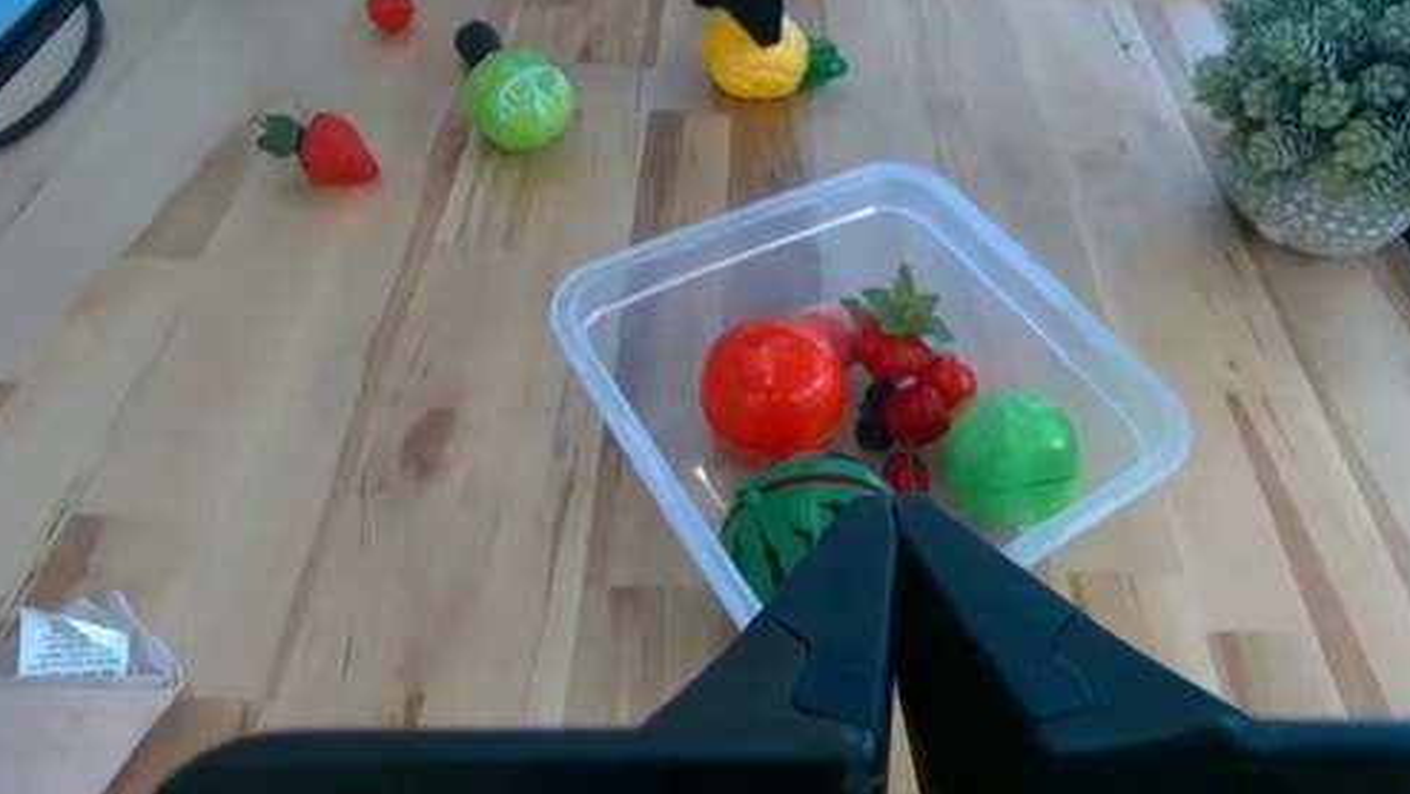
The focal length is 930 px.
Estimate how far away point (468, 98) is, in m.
0.48
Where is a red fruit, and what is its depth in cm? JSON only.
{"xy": [388, 1], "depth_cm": 54.9}
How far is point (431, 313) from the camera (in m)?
0.42
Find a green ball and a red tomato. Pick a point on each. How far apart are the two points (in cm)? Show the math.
Green ball: pixel (1013, 439), depth ≈ 34.2 cm
Red tomato: pixel (772, 385), depth ≈ 35.0 cm
Gap across the image ≈ 9.1 cm
Depth gap = 35.0 - 34.2 = 0.8 cm
Distance = sqrt(gap across the image^2 + depth gap^2) = sqrt(9.1^2 + 0.8^2) = 9.1 cm
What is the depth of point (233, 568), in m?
0.33
